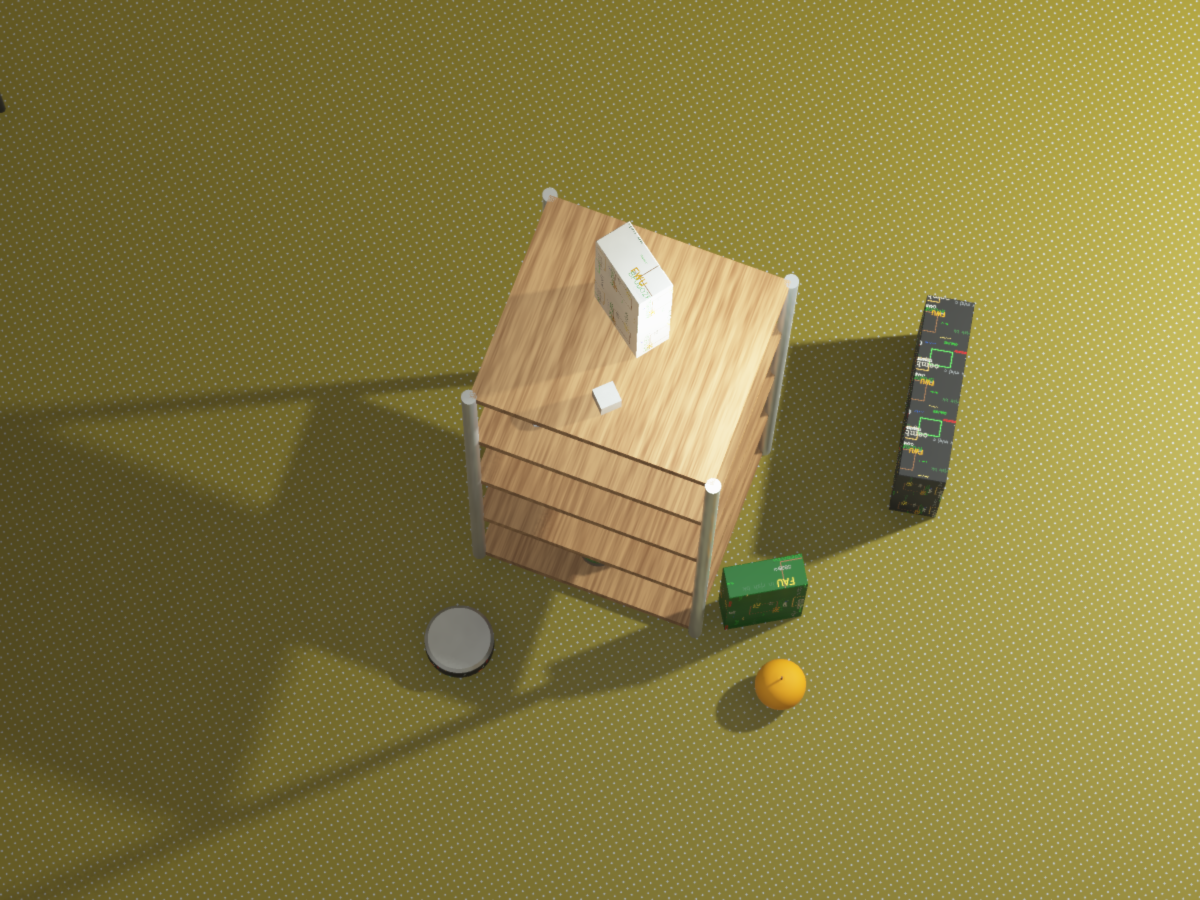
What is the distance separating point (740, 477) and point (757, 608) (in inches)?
6.67

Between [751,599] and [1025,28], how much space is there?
0.88 metres

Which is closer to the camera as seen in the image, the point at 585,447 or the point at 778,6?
the point at 585,447

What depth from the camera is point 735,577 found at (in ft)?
17.28

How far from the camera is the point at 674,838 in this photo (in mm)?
5340

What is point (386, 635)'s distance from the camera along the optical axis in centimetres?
540.7

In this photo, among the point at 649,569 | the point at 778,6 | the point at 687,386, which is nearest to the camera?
the point at 687,386

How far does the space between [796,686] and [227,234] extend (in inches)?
36.48

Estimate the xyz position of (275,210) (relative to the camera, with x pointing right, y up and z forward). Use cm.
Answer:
(-41.0, 30.3, 555.8)

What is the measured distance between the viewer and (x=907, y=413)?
5351 mm

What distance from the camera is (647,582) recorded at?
5.41 metres

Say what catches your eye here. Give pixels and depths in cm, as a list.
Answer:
- can (459, 641): 537.0 cm

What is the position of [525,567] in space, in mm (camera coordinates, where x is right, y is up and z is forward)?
(-92, -145, 5422)

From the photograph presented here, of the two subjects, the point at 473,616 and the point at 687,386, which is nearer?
the point at 687,386

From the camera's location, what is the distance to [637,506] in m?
5.10

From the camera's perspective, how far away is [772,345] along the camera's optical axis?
16.358ft

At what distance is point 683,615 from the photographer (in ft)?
17.72

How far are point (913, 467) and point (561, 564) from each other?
1.498ft
